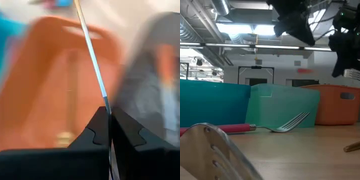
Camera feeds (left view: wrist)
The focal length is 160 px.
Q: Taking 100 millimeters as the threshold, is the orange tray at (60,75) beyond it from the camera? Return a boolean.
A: True
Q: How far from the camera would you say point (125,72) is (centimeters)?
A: Around 24.4 centimeters.
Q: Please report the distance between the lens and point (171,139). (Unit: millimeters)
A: Around 200 millimeters.
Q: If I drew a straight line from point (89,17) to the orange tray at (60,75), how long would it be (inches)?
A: Around 4.5 inches.
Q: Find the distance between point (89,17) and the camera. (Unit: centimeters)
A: Around 28.3 centimeters.
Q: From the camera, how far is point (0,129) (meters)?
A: Around 0.244 meters.
